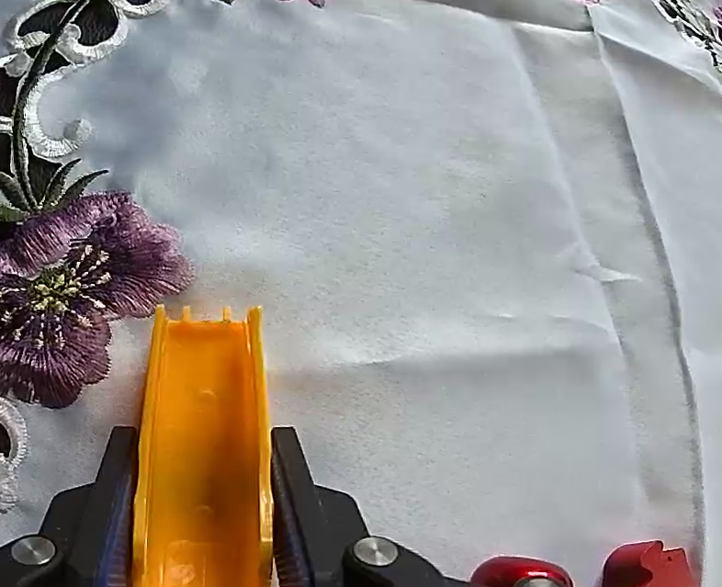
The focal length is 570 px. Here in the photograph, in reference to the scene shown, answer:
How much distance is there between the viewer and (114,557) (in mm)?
75

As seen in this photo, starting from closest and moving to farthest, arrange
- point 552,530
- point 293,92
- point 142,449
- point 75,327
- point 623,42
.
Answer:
point 142,449, point 75,327, point 552,530, point 293,92, point 623,42

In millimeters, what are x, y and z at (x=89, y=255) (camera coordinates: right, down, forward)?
(-66, -9, 126)

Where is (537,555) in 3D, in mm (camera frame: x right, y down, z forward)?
(51, 67, 135)

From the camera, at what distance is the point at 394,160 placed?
167 mm

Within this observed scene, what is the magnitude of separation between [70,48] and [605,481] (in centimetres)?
20.7

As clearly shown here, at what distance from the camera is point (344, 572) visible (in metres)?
0.079

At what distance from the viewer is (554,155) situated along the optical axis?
0.627 ft

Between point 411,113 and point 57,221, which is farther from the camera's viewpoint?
point 411,113

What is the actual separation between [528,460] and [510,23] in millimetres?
172

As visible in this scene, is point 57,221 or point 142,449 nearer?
point 142,449

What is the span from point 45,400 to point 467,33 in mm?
194

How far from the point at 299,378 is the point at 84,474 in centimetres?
5.5

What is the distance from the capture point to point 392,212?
6.28 inches

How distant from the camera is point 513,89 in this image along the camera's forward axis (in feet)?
0.650

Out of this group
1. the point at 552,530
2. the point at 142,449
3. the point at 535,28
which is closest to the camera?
the point at 142,449

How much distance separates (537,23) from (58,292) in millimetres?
219

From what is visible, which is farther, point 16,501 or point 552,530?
point 552,530

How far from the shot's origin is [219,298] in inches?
5.25

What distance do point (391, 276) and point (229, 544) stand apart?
0.081 metres

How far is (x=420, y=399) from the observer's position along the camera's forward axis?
0.141 metres

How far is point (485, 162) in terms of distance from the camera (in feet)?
0.587

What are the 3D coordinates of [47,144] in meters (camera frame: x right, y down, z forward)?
(-0.084, -0.042, 0.133)
